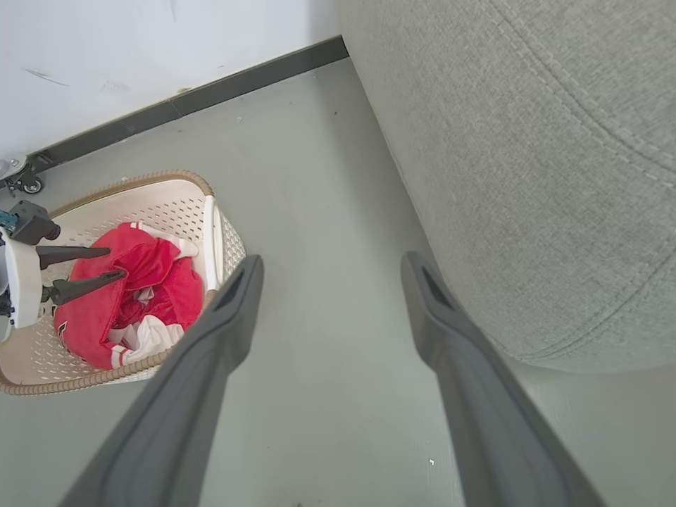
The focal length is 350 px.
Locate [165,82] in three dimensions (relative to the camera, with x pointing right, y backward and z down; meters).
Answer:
(-0.309, -0.593, -0.307)

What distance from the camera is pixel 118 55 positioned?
530mm

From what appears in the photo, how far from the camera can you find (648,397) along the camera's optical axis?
0.382 metres

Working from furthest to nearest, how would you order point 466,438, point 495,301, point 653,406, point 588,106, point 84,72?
point 84,72 > point 653,406 > point 495,301 > point 588,106 > point 466,438

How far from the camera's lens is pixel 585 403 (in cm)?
38.8

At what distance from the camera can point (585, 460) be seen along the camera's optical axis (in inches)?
14.44

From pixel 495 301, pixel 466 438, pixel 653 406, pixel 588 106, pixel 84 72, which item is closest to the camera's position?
pixel 466 438

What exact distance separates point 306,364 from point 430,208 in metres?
0.264

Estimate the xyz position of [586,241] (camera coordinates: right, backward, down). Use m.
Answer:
(0.112, -0.163, -0.006)

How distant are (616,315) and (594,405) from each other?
0.285 meters

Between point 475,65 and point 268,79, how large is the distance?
1.800 ft

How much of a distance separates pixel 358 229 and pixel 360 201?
1.85 inches

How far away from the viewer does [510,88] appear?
6.81 inches

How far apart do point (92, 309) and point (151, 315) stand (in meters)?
0.068

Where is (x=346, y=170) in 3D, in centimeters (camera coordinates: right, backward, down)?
(1.4, -55.2, -13.1)

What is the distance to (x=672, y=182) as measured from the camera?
0.136 m

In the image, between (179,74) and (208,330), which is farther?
(179,74)

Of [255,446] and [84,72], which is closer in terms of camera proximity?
[255,446]

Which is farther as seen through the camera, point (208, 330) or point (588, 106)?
point (588, 106)

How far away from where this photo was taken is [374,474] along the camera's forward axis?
0.387 m

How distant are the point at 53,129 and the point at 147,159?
186 millimetres

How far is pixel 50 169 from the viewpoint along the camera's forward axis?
674 millimetres

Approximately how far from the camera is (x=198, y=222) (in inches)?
19.16
